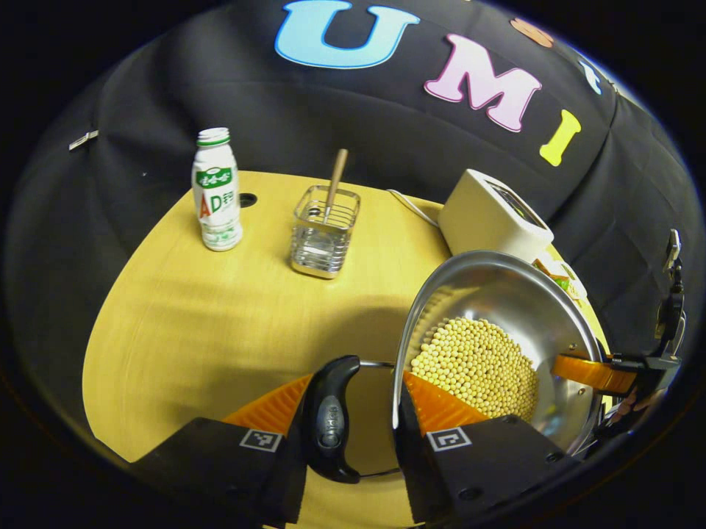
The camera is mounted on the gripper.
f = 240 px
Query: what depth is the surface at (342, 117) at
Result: 49.8 centimetres
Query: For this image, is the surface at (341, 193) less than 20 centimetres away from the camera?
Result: no
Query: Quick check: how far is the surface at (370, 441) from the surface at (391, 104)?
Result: 74.7 centimetres
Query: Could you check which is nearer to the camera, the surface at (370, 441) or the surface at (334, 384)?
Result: the surface at (334, 384)
